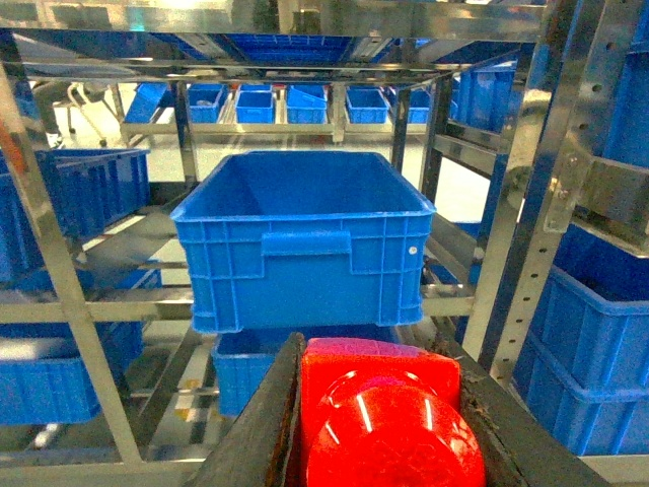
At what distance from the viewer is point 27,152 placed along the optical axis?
0.52 meters

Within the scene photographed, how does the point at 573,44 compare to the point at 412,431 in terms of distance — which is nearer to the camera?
the point at 412,431

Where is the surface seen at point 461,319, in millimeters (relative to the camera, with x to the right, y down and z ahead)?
(234, 116, 722)

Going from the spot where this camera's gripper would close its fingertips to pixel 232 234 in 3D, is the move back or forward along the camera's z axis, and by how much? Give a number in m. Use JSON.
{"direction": "forward", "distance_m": 0.380}

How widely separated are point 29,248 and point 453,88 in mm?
1153

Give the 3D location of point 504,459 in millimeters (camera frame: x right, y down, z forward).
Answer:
(27, 32, 64)

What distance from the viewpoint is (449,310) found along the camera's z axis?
2.206 feet

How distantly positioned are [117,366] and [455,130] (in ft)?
3.37

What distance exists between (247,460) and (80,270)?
673mm

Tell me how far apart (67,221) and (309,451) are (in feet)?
2.14

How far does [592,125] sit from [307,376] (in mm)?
659

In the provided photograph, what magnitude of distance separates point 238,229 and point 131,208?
33.69 inches

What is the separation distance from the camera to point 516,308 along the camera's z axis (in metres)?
0.73

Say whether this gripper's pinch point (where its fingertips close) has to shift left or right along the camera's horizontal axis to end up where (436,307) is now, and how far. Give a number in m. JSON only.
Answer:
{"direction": "right", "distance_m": 0.164}

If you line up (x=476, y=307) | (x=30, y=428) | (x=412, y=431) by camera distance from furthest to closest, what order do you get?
(x=30, y=428), (x=476, y=307), (x=412, y=431)

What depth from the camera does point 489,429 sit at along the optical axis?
6.8 centimetres

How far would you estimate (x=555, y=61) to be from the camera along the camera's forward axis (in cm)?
49.9

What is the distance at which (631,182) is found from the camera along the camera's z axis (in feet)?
1.75

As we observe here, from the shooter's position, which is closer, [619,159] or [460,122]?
[619,159]

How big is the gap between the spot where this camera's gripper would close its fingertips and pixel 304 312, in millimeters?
440

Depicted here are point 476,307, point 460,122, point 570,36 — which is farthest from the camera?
point 460,122

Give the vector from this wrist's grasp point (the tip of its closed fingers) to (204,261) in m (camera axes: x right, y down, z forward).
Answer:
(-0.162, -0.014, 0.396)

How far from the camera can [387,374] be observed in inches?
2.98

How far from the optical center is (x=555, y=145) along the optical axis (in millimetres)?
596

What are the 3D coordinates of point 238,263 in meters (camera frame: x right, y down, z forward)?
(-0.111, 0.012, 0.497)

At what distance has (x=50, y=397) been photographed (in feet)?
2.91

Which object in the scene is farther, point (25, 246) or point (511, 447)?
point (25, 246)
